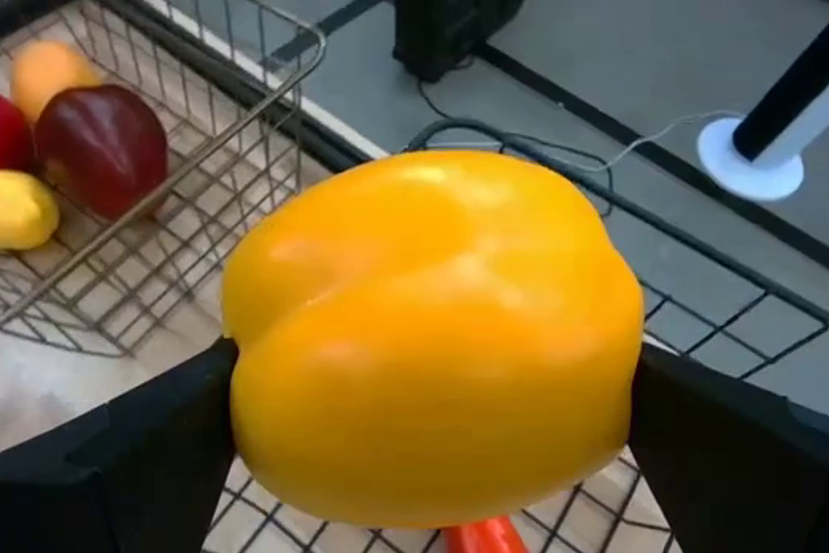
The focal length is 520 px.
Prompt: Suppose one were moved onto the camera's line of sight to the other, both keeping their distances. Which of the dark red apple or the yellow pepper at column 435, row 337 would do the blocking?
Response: the yellow pepper

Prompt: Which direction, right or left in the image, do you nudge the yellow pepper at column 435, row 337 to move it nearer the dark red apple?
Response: left

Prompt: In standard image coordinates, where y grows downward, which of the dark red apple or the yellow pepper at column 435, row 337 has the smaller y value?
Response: the dark red apple

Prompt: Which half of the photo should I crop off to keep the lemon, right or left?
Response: right

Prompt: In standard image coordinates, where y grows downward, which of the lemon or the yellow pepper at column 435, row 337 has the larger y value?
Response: the yellow pepper

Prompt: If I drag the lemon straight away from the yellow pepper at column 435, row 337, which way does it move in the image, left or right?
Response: left

